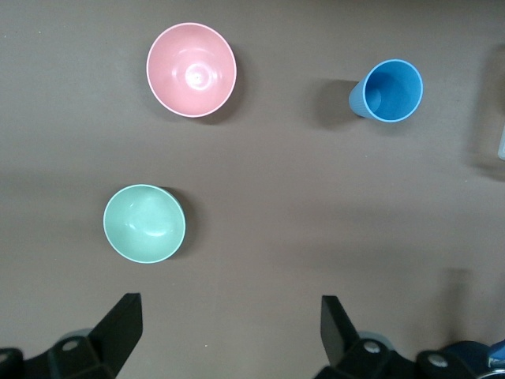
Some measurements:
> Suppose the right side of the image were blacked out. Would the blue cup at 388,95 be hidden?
Yes.
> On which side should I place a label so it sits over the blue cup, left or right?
Right.
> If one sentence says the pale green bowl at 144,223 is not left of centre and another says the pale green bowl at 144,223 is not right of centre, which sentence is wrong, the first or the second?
The first.
